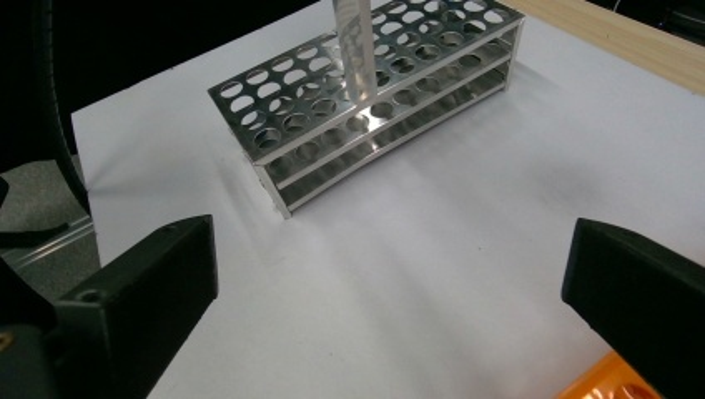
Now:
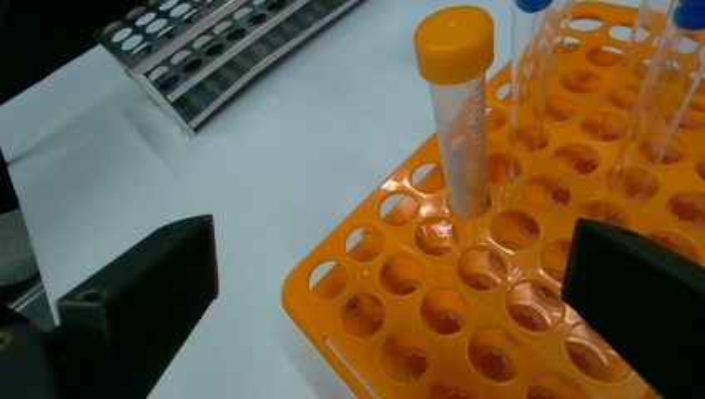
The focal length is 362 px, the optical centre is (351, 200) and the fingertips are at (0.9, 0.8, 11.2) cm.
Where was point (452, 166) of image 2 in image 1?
out of view
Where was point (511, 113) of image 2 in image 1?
out of view
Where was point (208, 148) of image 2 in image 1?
[304, 239]
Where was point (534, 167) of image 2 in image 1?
out of view
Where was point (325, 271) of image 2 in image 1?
out of view
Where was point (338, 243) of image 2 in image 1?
out of view
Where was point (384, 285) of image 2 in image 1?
out of view
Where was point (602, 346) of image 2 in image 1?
out of view
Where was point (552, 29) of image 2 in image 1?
out of view
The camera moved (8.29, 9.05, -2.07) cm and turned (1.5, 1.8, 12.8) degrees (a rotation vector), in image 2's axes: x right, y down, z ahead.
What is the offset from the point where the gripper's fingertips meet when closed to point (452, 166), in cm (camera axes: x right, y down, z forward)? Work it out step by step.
Same point in image 1: out of view, so can't triangulate
Depth ≈ 13.2 cm
Right of the camera = (x − centre x) × depth / focal length = (452 − 351) × 13.2 / 362 = 3.7 cm
Down from the camera = (y − centre y) × depth / focal length = (166 − 200) × 13.2 / 362 = -1.2 cm
Offset = (right, down, depth) − fingertips = (3.7, -1.2, 13.2) − (0.9, 0.8, 11.2) = (2.8, -2.0, 2.0) cm
Is that point where the fingertips would close? no
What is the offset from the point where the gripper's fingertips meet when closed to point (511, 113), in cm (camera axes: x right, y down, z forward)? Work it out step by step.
Same point in image 1: out of view, so can't triangulate
Depth ≈ 17.0 cm
Right of the camera = (x − centre x) × depth / focal length = (511 − 351) × 17.0 / 362 = 7.5 cm
Down from the camera = (y − centre y) × depth / focal length = (113 − 200) × 17.0 / 362 = -4.1 cm
Offset = (right, down, depth) − fingertips = (7.5, -4.1, 17.0) − (0.9, 0.8, 11.2) = (6.6, -4.9, 5.8) cm
Is that point where the fingertips would close? no
